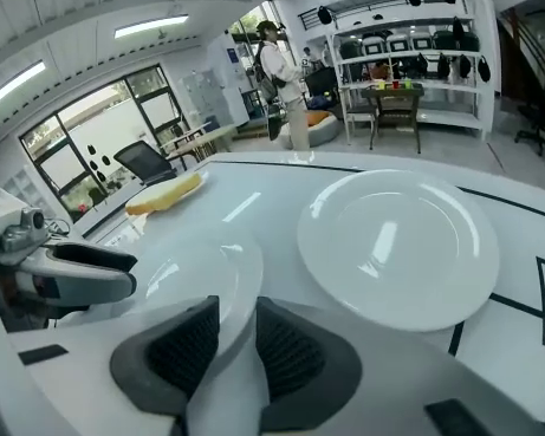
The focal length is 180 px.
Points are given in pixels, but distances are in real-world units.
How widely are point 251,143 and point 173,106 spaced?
85.87 inches

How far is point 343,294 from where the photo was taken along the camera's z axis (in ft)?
0.36

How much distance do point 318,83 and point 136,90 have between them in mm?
3782

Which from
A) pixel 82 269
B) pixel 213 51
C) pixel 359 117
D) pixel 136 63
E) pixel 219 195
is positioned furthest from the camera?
pixel 213 51

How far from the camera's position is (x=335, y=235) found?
0.487 feet

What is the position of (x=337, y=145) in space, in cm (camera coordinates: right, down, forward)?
(86.8, -92.4, 221.6)

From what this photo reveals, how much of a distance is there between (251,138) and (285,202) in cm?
407.8

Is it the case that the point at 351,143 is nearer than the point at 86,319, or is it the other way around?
the point at 86,319

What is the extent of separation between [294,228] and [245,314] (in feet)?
0.29

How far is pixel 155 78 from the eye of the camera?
283.7 centimetres

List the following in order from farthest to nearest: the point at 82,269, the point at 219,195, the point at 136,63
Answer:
the point at 136,63 → the point at 219,195 → the point at 82,269

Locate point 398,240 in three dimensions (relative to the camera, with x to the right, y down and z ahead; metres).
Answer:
(0.098, 0.017, 0.127)

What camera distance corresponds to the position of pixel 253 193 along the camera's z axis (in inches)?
9.46

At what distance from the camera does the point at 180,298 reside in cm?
12.8

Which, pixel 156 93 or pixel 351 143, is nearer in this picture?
pixel 351 143

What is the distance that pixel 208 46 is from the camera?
3262mm

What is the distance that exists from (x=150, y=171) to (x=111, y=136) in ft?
9.51

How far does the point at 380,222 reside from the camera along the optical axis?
5.72 inches

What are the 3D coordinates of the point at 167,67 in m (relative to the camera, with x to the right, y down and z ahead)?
(-2.230, -3.443, 2.802)

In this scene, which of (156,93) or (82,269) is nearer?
(82,269)

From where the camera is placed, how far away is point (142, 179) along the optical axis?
1224mm

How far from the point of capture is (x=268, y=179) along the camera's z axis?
0.851ft

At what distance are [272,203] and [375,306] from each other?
0.14m
